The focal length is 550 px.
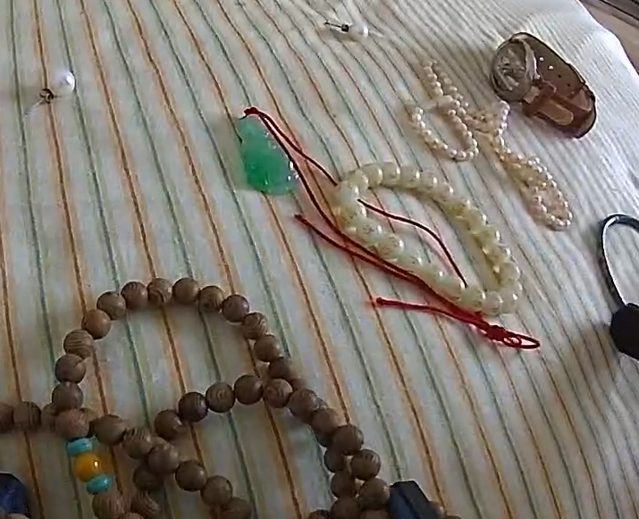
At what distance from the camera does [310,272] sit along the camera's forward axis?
0.150m

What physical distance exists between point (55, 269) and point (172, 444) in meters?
0.053

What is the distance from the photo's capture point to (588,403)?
0.165m

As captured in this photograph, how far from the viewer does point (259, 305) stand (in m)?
0.139

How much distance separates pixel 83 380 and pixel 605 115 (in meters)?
0.320

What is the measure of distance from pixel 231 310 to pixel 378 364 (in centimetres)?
4.1

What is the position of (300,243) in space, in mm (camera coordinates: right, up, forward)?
(-5, 5, 154)

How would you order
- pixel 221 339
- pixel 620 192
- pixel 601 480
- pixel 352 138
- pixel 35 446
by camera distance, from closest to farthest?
1. pixel 35 446
2. pixel 221 339
3. pixel 601 480
4. pixel 352 138
5. pixel 620 192

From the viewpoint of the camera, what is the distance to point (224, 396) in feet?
0.391

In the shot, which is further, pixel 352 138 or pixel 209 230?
pixel 352 138

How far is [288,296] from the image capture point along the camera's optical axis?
143 millimetres

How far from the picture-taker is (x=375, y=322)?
0.489 ft

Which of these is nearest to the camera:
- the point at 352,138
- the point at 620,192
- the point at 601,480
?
the point at 601,480

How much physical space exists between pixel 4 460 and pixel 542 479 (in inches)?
5.57

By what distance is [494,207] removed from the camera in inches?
7.84

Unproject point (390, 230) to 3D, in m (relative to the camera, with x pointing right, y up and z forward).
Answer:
(0.022, 0.009, 0.171)

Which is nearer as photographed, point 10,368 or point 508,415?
point 10,368

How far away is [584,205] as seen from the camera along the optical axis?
228 mm

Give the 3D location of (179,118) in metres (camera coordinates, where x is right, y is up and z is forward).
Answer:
(-0.042, 0.045, 0.166)

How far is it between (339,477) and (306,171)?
9.4cm

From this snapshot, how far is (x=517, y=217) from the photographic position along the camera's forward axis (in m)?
0.202

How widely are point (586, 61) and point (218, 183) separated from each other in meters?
0.310

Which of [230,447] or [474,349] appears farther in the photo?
[474,349]
